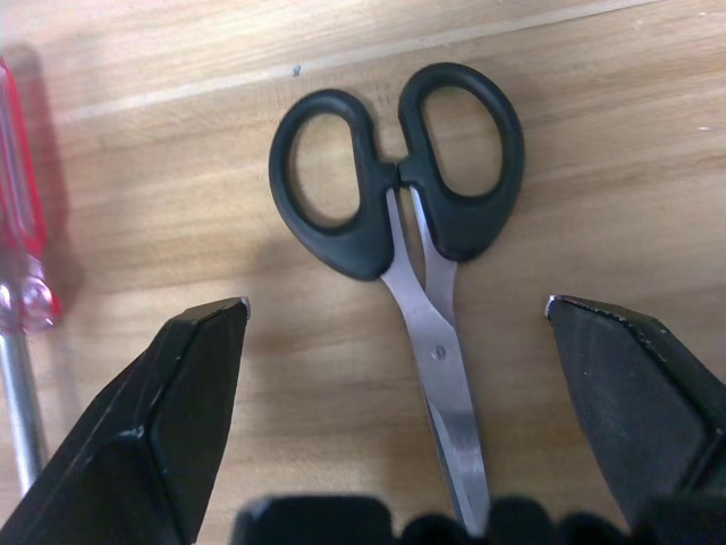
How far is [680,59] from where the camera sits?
112 millimetres

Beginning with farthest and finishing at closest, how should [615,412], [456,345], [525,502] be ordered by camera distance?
1. [456,345]
2. [615,412]
3. [525,502]

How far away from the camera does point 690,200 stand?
0.350 feet

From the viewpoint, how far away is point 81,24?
0.435 ft

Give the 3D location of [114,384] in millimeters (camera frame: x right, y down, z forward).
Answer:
(-38, 16, 67)

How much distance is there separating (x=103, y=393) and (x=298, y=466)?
55 mm

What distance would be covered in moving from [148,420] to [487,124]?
0.331 ft

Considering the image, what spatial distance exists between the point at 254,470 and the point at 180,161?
0.276 ft

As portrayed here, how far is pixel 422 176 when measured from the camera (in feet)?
0.360

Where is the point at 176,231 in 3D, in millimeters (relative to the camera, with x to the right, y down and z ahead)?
(-50, -12, 121)

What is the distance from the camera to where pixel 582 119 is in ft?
0.369

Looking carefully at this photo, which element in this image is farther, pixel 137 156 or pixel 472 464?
pixel 137 156

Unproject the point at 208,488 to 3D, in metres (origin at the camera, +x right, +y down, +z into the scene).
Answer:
(-0.027, 0.037, 0.077)

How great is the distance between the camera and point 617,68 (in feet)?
0.372

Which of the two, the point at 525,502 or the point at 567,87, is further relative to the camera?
the point at 567,87

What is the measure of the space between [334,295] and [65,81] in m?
0.105

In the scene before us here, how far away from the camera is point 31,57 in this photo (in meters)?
0.134

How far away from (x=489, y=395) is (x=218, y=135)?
0.098 meters

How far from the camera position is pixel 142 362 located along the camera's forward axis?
2.77 inches

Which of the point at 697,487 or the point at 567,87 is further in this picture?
the point at 567,87

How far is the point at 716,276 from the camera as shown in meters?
0.103

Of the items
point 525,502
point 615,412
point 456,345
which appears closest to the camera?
point 525,502

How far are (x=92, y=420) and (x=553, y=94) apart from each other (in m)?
0.121
